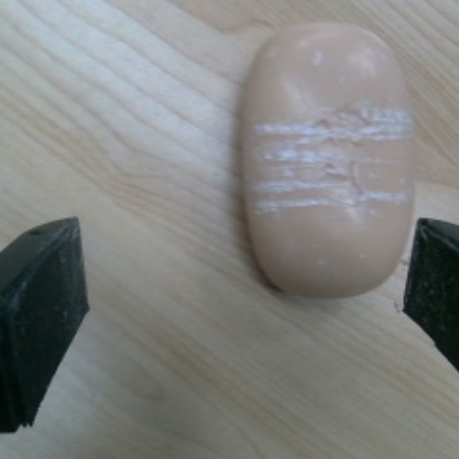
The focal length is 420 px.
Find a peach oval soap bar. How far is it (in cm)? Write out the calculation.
Location: (326, 129)
Opposite edges: (243, 160), (412, 160)
Apparent size = 412 - 243 = 169 px
Actual size ≈ 5.4 cm
Distance from the camera = focal length · actual size / apparent size = 420 · 5.4 / 169 = 13.4 cm
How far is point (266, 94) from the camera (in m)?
0.129
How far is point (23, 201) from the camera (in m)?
0.143
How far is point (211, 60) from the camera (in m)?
0.149
